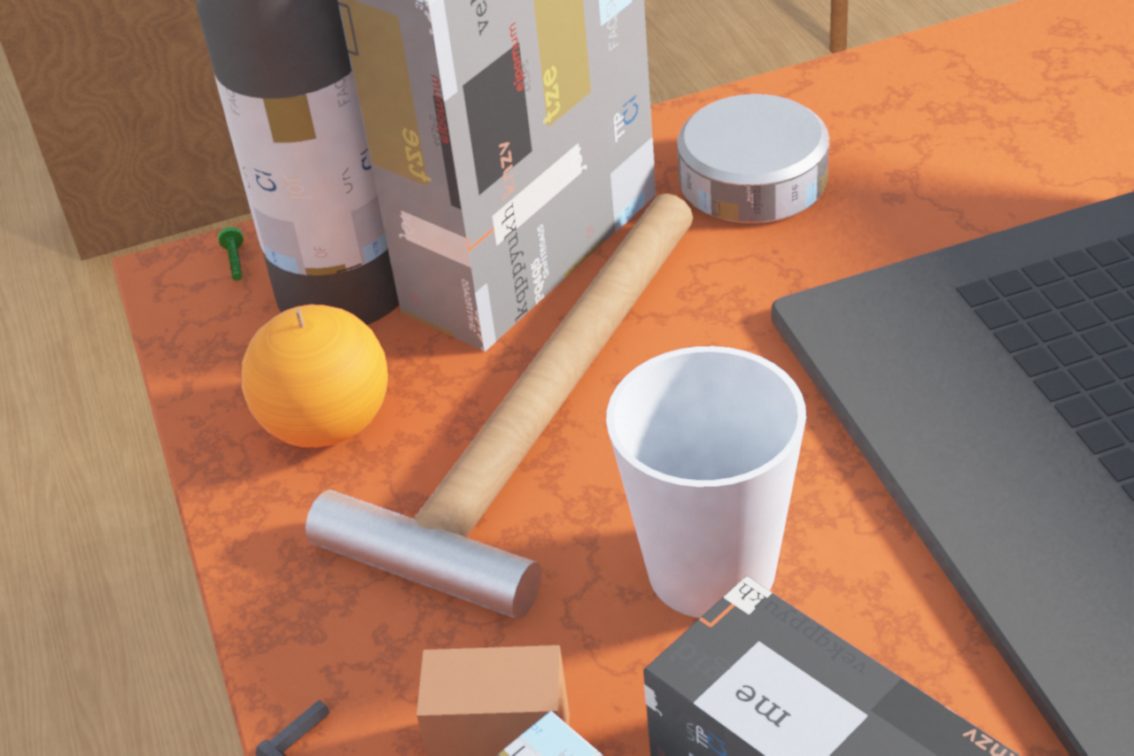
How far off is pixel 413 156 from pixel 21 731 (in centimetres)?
129.1

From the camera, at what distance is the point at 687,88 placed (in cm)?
268.3

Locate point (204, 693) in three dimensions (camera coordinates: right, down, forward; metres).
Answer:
(-0.411, 0.357, 1.887)

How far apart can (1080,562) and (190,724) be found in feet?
4.38

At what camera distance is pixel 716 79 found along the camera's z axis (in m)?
2.70

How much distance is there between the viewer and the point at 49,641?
1.96 metres

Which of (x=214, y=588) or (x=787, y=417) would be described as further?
(x=214, y=588)

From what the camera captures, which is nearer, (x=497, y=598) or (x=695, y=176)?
(x=497, y=598)

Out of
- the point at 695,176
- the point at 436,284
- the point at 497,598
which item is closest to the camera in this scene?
the point at 497,598

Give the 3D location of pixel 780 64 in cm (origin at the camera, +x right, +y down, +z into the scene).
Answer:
(34.8, -51.1, 271.2)

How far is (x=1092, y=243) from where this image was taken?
2.890ft

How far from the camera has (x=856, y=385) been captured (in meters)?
0.82

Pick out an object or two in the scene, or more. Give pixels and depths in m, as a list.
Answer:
- bolt [231, 244]: 0.946 m
- can [753, 158]: 0.921 m

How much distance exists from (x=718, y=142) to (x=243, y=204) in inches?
66.56

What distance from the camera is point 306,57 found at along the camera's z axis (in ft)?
2.57

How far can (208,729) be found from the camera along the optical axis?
1.85 m

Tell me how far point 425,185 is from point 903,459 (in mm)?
265

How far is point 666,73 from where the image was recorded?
8.927 ft
